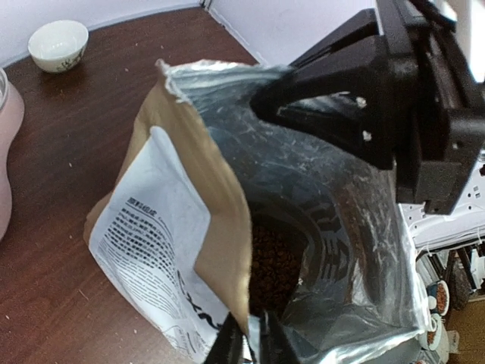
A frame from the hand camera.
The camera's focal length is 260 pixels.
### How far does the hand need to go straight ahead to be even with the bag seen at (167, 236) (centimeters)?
5.8 centimeters.

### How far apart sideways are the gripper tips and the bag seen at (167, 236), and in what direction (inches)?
2.0 inches left.

